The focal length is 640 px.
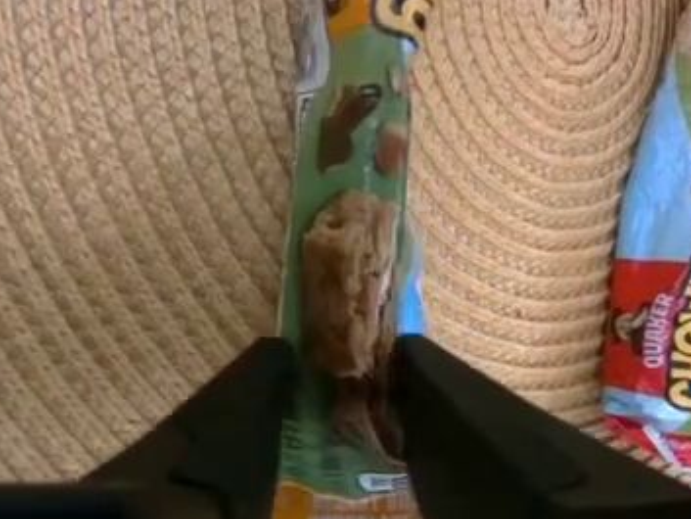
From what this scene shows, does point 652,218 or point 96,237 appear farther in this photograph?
point 652,218

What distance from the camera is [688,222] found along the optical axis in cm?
15.0

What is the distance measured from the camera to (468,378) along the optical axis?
88 mm

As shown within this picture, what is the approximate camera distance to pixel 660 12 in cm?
16.6

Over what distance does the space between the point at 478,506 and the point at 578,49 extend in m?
0.116

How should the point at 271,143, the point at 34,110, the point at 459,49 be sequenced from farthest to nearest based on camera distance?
the point at 459,49 > the point at 271,143 > the point at 34,110

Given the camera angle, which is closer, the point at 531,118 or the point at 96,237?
the point at 96,237

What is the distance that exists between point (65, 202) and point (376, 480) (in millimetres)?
65

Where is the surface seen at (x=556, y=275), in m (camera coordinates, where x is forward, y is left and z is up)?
(0.151, -0.048, -0.004)

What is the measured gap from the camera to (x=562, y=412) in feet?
0.503

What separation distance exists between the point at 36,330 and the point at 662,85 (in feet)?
0.487

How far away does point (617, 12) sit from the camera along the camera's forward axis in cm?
15.8

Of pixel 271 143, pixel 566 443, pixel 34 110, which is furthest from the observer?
pixel 271 143

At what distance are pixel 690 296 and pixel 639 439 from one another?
0.113 feet

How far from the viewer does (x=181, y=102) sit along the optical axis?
108 mm

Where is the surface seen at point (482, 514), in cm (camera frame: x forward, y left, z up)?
(7.3, -1.5, -2.9)

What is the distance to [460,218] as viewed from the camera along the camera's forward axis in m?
0.137

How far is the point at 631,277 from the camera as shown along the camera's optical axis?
0.153 m

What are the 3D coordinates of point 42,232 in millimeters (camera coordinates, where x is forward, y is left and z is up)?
(97, 49, 4)

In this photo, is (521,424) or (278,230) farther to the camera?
(278,230)

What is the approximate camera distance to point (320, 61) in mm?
103

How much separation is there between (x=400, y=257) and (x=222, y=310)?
35 millimetres

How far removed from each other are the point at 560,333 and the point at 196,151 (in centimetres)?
9.3
